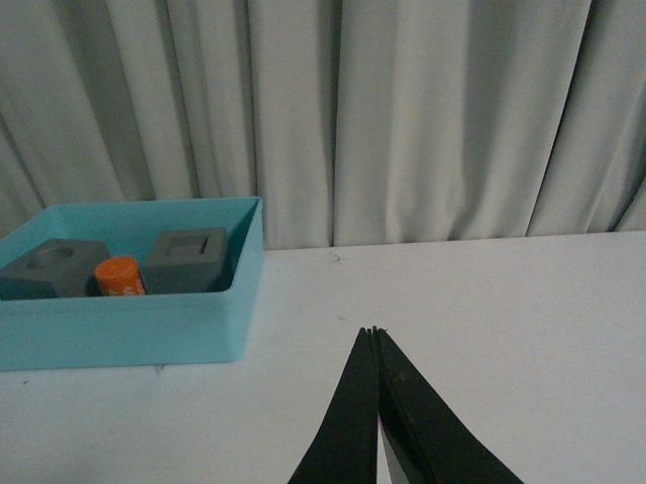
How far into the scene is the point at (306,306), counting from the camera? 53.7 centimetres
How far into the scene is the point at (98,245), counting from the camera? 51.6 centimetres
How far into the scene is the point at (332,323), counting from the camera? 50.6 centimetres
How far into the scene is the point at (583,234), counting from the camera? 67.8 centimetres
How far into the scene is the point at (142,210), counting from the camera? 59.6 centimetres
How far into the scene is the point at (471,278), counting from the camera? 57.9 centimetres
